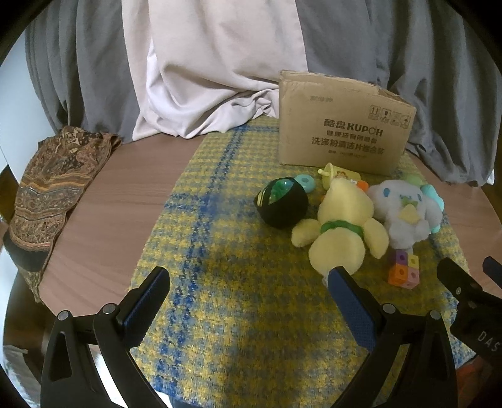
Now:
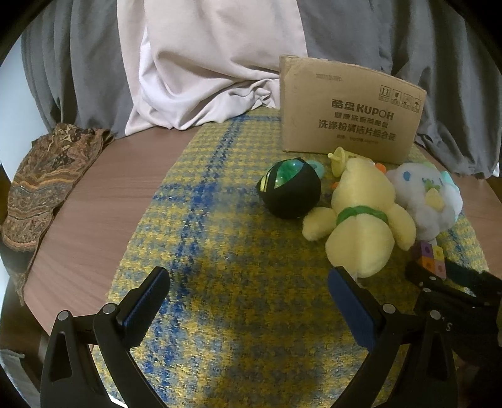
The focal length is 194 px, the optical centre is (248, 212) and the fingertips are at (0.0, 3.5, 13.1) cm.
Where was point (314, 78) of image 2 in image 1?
[308, 101]
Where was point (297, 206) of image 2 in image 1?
[287, 218]
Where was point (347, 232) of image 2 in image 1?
[326, 242]
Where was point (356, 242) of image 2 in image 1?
[333, 250]
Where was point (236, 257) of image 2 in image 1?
[236, 259]
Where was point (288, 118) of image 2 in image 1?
[283, 136]
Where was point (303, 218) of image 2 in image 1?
[292, 228]
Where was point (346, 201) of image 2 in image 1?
[328, 215]
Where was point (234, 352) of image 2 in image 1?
[234, 335]
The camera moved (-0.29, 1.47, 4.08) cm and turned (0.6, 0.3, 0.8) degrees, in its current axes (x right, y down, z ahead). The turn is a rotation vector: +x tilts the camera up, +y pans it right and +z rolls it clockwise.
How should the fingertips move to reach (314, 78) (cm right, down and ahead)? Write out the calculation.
In image 1: (308, 101)
Lens distortion: too large to triangulate
Estimated depth ≈ 19.6 cm
Right of the camera ≈ 8.6 cm
Down from the camera ≈ -17.4 cm
From the fingertips = (right, down, depth) − fingertips = (8.6, -17.4, 19.6) − (0.0, 3.5, 13.1) = (8.6, -20.9, 6.5) cm
Would the fingertips close on that exact spot? no
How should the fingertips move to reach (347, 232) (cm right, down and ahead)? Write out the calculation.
In image 1: (326, 242)
Lens distortion: too large to triangulate
Estimated depth ≈ 13.5 cm
Right of the camera ≈ 7.7 cm
Down from the camera ≈ 1.5 cm
From the fingertips = (right, down, depth) − fingertips = (7.7, 1.5, 13.5) − (0.0, 3.5, 13.1) = (7.7, -2.0, 0.4) cm
Would the fingertips close on that exact spot? no
